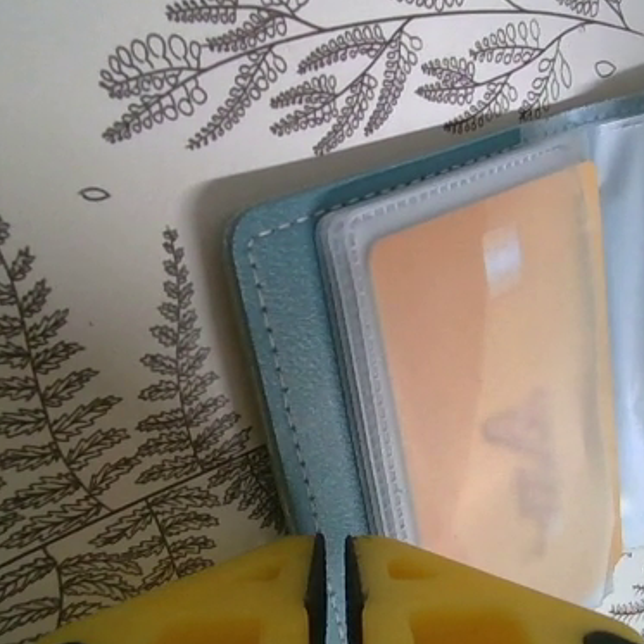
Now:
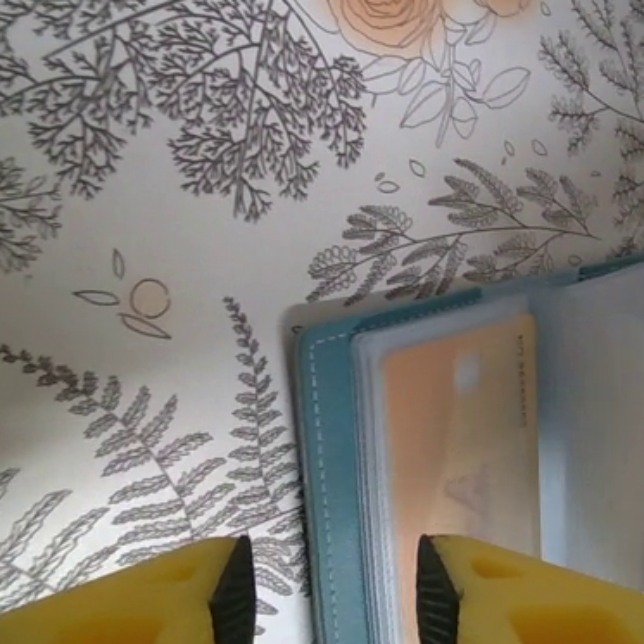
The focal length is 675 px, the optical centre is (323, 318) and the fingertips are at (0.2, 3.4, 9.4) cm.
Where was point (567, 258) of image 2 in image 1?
[592, 65]
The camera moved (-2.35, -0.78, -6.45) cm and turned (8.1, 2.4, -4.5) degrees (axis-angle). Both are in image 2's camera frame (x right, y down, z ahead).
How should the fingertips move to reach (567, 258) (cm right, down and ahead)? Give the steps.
In image 1: (592, 65)
Lens distortion: small
Without the rotation = (592, 65) rotated by (-8.1, -2.4, 4.5) degrees = (564, 191)
Shift in y = 191 - 258 = -67 px
Pixels from centre = 191 - 318 = -127 px
Depth = (focal length × move down - pixels from centre × move ahead) / shift = (675 × (-0.78) - (-127) × (-6.45)) / (-67) = (-526.5 - 819.15) / (-67) = -1345.65 / (-67) = 20.1 cm
Right of the camera = (x - centre x) × depth / focal length = (567 - 323) × 20.1 / 675 = 7.3 cm
Down from the camera = (y - centre y) × depth / focal length = (258 - 318) × 20.1 / 675 = -1.8 cm
From the fingertips = (right, down, depth) - fingertips = (7.3, -1.8, 20.1) - (0.2, 3.4, 9.4) = (7.1, -5.2, 10.7) cm
Between the fingers? no
